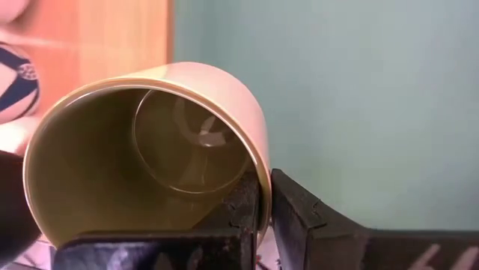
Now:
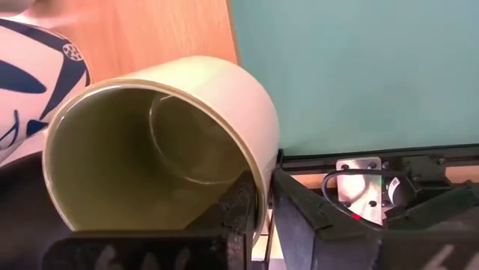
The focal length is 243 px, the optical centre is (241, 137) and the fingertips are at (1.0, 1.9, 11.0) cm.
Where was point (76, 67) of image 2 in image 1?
[27, 85]
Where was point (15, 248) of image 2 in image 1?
out of view
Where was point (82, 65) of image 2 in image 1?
[34, 84]
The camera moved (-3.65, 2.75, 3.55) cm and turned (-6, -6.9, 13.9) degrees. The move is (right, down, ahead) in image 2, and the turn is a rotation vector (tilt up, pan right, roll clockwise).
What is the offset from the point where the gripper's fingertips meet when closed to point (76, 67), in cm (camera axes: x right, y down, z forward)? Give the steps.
Match in image 1: (27, 85)
Lens distortion: small
With the camera's turn undone = (27, 85) rotated by (6, 6.9, -13.9) degrees = (63, 110)
Disparity in y = 110 - 67 = 43 px
Pixels from centre = 110 - 137 = -27 px
Depth = (focal length * move down - pixels from centre * move ahead) / disparity = (243 * 2.75 - (-27) * 3.55) / 43 = (668.25 - (-95.85)) / 43 = 764.1 / 43 = 17.8 cm
Right of the camera = (x - centre x) * depth / focal length = (76 - 241) * 17.8 / 243 = -12.1 cm
Down from the camera = (y - centre y) * depth / focal length = (67 - 137) * 17.8 / 243 = -5.1 cm
Offset = (right, down, depth) - fingertips = (-12.1, -5.1, 17.8) - (1.0, 1.9, 11.0) = (-13.1, -7.0, 6.8) cm
Between the fingers? no
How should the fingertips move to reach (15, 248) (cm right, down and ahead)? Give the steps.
Match in image 1: out of view, so can't triangulate
Depth by eye ~ 13.0 cm
Right of the camera = (x - centre x) * depth / focal length = (15 - 241) * 13.0 / 243 = -12.1 cm
Down from the camera = (y - centre y) * depth / focal length = (248 - 137) * 13.0 / 243 = 5.9 cm
Offset = (right, down, depth) - fingertips = (-12.1, 5.9, 13.0) - (1.0, 1.9, 11.0) = (-13.1, 4.0, 2.0) cm
Between the fingers? no
